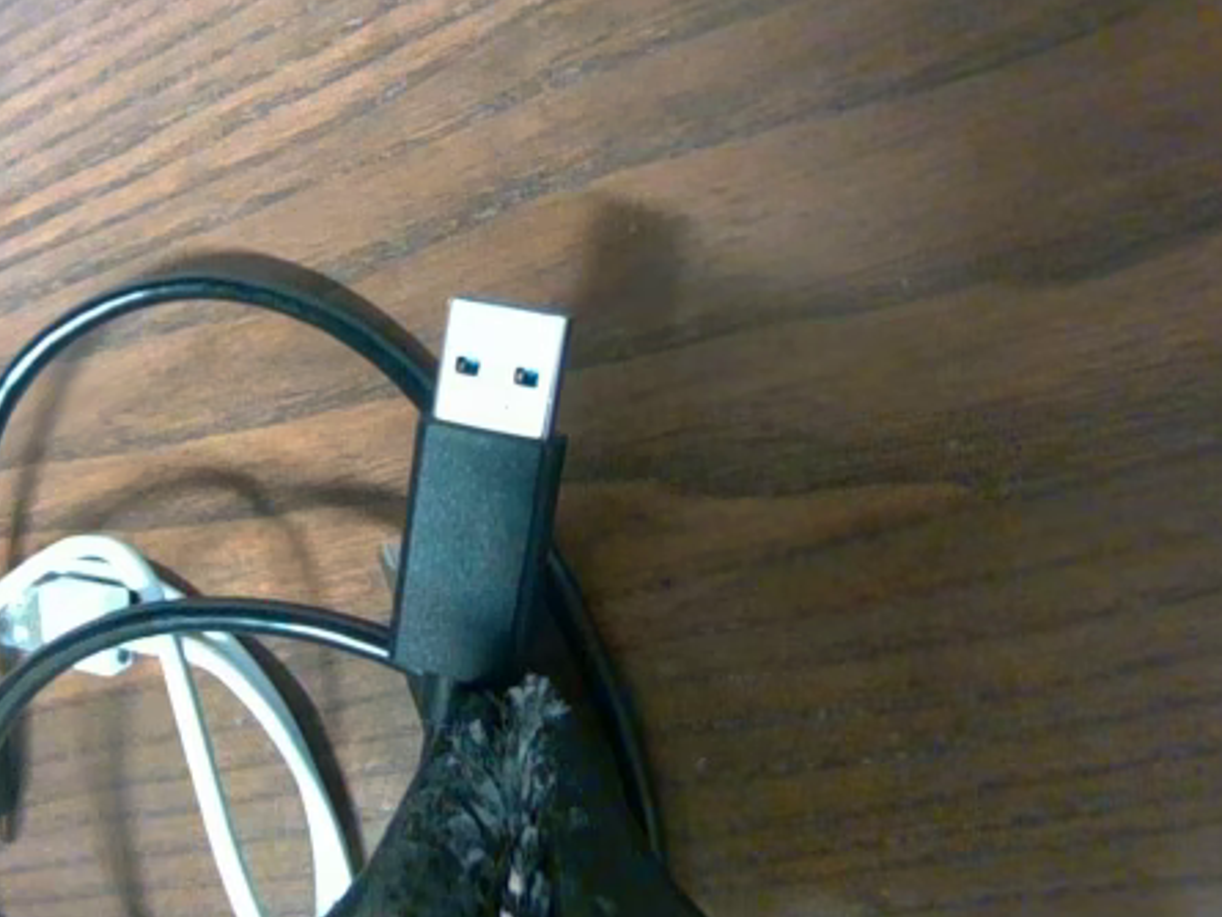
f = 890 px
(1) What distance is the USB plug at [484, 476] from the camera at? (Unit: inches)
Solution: 3.4
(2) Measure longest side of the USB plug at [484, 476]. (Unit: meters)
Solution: 0.037
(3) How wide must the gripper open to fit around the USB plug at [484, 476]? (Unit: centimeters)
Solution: 1.4
